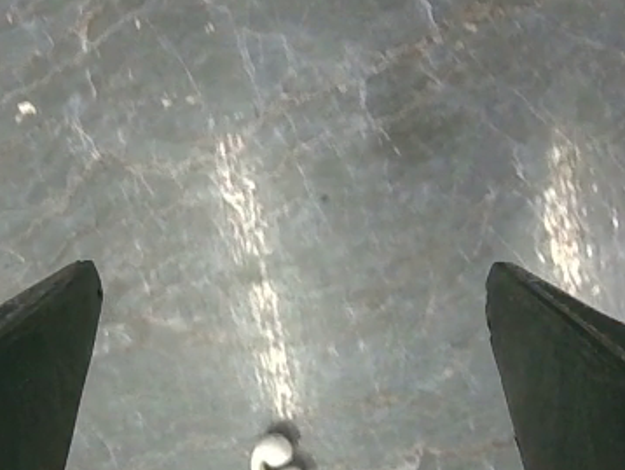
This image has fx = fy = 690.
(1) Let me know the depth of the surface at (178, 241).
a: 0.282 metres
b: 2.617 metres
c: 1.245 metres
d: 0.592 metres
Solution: a
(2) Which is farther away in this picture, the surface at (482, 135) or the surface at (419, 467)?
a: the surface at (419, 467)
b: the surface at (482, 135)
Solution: a
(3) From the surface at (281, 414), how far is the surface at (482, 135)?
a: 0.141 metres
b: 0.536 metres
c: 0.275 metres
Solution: a
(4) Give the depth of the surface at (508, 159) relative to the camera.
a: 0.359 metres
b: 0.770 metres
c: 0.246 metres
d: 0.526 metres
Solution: c
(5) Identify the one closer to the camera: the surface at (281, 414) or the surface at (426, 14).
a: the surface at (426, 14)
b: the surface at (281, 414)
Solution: a
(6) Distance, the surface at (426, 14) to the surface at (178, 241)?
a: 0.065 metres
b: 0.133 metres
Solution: b
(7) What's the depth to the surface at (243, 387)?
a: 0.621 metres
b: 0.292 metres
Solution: b
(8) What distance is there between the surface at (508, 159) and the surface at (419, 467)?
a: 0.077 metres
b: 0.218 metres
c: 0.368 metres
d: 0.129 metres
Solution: d
